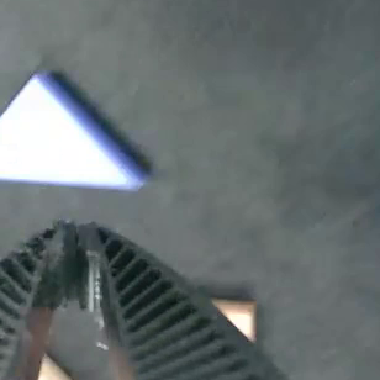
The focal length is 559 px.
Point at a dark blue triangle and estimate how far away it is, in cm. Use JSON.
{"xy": [51, 138], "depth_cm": 19.0}
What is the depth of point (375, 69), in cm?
15.5
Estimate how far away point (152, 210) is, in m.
0.19
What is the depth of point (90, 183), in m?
0.19
